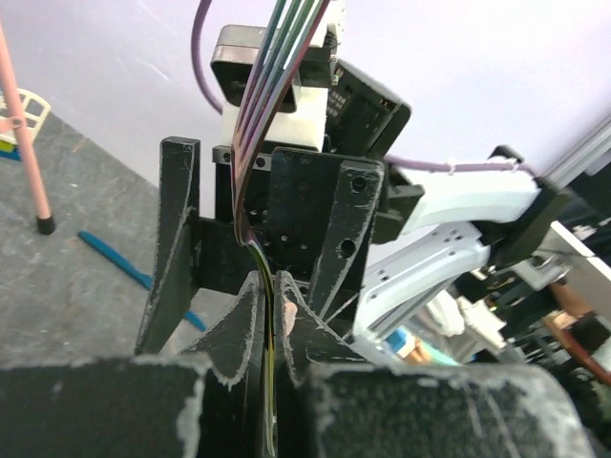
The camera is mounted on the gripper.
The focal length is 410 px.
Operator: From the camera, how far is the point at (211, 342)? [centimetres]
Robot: approx. 8.4 centimetres
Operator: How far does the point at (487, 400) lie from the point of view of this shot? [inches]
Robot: approx. 1.3 inches
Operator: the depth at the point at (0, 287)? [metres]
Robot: approx. 0.387 metres
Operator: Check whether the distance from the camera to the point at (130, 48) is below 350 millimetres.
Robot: no
